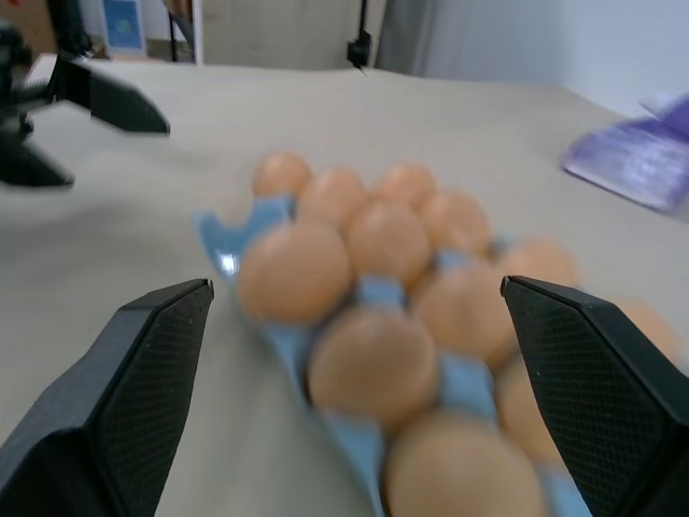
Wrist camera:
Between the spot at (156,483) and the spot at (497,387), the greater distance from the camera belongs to the spot at (497,387).
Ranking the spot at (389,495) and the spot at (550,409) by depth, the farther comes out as the spot at (389,495).
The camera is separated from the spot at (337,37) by 92 cm.
